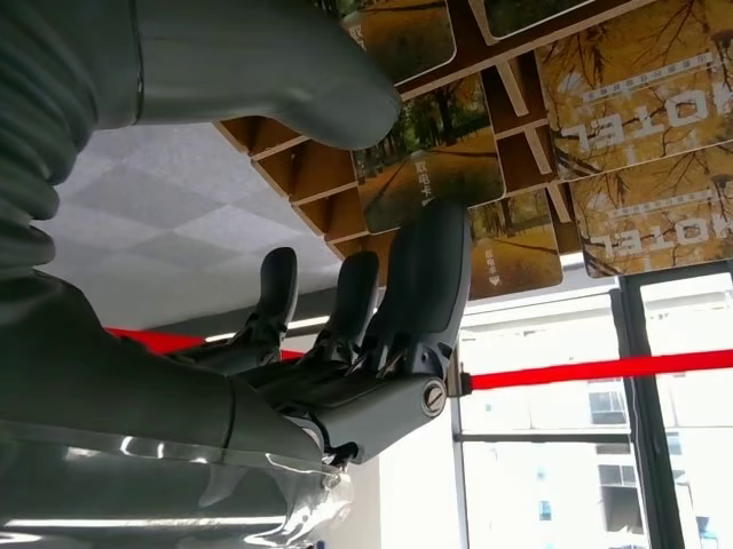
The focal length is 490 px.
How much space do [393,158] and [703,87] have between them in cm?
9.3

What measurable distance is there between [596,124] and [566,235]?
5.4 cm

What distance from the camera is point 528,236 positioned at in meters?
0.194

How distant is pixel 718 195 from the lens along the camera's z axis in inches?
6.42

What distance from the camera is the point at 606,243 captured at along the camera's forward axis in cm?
17.9

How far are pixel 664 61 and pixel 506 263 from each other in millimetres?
88

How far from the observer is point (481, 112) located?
16.1cm

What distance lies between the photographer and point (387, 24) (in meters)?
0.132

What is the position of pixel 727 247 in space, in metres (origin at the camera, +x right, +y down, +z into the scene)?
(0.120, -0.009, 0.162)

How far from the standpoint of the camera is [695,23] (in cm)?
13.0

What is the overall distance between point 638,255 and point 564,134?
5.8 centimetres

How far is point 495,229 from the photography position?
20.1 centimetres

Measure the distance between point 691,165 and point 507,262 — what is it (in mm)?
70

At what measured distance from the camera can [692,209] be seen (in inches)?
6.55

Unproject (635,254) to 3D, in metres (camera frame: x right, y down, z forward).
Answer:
(0.096, -0.007, 0.175)

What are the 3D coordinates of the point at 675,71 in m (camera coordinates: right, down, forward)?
(0.083, -0.055, 0.133)

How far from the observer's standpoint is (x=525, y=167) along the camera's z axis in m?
0.174

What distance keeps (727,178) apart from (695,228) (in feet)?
0.059
